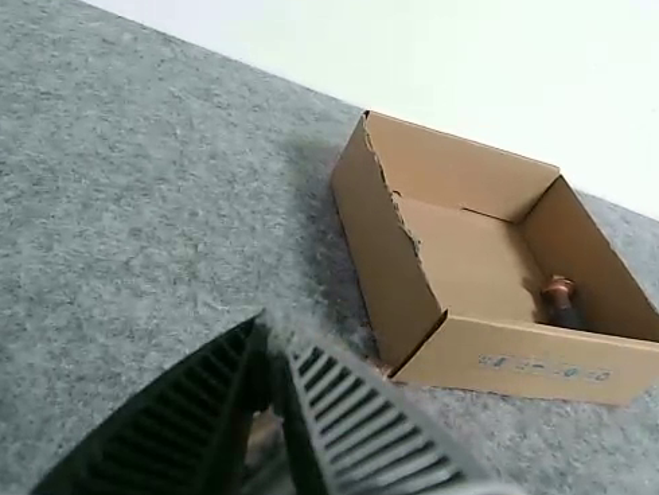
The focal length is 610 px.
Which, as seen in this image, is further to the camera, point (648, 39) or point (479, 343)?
point (648, 39)

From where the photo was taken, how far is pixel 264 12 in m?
0.427

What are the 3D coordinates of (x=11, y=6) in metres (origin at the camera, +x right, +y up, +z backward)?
(-0.199, 0.151, -0.370)

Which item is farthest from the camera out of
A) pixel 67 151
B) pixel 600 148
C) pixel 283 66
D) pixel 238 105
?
pixel 600 148

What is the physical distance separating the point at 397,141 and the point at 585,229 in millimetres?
132

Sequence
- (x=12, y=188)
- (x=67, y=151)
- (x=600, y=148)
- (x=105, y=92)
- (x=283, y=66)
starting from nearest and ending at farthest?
(x=12, y=188), (x=67, y=151), (x=105, y=92), (x=283, y=66), (x=600, y=148)

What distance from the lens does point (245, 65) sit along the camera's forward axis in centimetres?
44.7

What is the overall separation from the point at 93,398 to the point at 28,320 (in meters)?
0.040

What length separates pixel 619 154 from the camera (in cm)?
52.2

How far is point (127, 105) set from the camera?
1.142 ft

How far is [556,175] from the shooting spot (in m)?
0.410

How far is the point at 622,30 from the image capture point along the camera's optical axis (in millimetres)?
451

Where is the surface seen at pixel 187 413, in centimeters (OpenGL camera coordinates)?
(-2.3, -2.7, -9.7)

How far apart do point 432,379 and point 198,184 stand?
0.514 feet

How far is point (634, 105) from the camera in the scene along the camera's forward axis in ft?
1.616

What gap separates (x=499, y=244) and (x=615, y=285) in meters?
0.076

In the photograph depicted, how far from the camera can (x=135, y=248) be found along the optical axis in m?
0.272

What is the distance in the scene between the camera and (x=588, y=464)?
29.6cm

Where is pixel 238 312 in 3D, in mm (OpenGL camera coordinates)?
(-41, -29, -270)

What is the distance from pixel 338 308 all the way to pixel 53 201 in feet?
0.467

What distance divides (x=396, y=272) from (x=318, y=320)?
44 millimetres

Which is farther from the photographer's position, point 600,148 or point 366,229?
point 600,148

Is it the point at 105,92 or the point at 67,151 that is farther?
the point at 105,92
